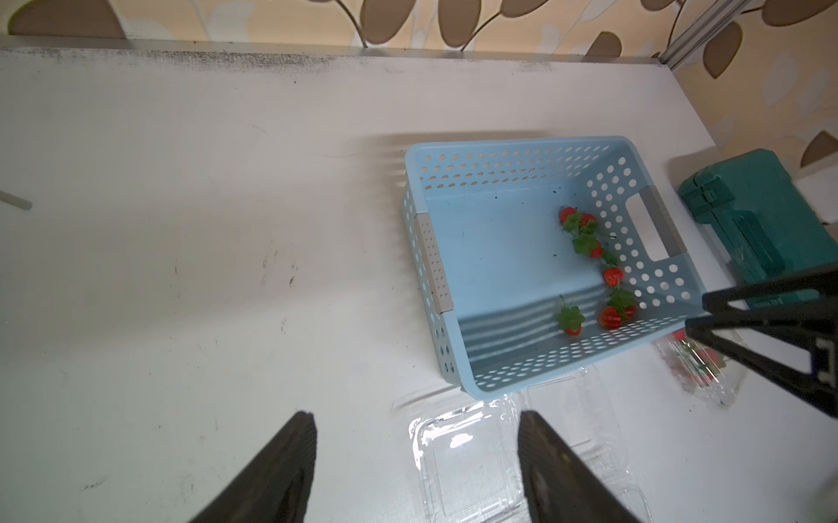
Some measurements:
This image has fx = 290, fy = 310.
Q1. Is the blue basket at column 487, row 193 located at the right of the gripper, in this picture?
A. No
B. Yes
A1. B

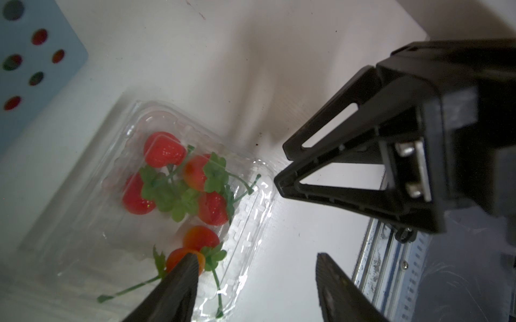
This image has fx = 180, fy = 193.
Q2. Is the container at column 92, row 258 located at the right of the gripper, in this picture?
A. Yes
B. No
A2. B

